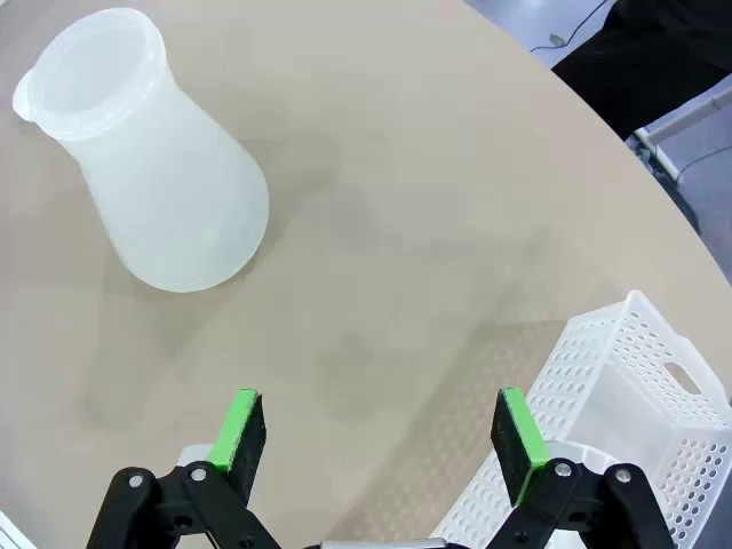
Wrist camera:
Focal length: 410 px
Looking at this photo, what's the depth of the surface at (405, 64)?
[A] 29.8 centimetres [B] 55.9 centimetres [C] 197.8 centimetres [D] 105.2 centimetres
A
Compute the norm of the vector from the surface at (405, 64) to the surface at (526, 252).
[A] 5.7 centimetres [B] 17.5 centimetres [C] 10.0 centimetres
B
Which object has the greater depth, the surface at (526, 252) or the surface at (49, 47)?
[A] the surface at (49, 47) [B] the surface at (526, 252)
B
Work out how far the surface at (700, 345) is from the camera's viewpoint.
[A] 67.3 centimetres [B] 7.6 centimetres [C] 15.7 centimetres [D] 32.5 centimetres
D
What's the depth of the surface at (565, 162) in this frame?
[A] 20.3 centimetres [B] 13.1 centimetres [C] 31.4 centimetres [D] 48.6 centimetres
C
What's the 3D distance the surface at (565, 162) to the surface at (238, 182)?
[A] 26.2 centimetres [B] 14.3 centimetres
A
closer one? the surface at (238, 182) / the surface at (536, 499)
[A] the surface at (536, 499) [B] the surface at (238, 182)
A
